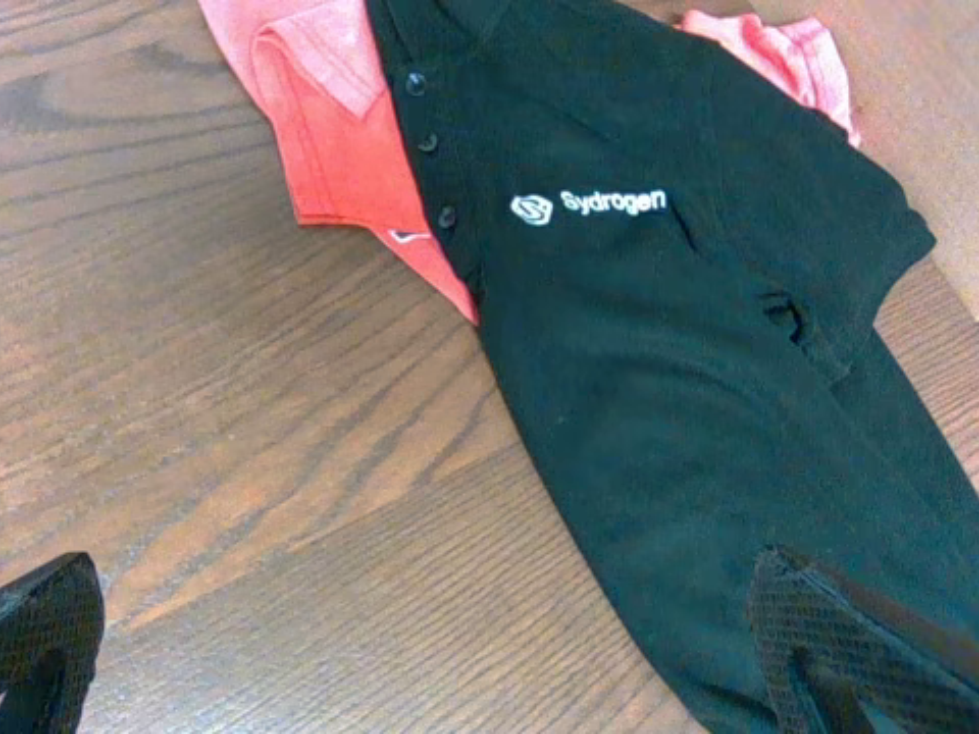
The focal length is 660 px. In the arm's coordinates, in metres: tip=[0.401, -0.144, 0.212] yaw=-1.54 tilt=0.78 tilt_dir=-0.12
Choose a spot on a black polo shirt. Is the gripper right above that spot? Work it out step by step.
Black polo shirt: at (680, 241)
Spot straight below the gripper: (349, 602)
Gap right in the picture ≈ 0.169 m
Gap up in the picture ≈ 0.184 m
Picture right, in the arm's axes = (cos(yaw), sin(yaw)) = (cos(-1.54), sin(-1.54)) = (0.031, -1.000)
Picture up, in the arm's axes = (-sin(yaw), cos(yaw)) = (1.000, 0.031)
Move = gap right × picture right + gap up × picture up = 0.169 × (0.031, -1.000) + 0.184 × (1.000, 0.031) = (0.189, -0.163) m
Goal = tip + move = (0.401, -0.144) + (0.189, -0.163) = (0.590, -0.307) m
Length of the move = √(0.189² + (-0.163)²) = 0.250 m
Lined up (within 0.02 m)? 0.250 ≥ 0.02, so no
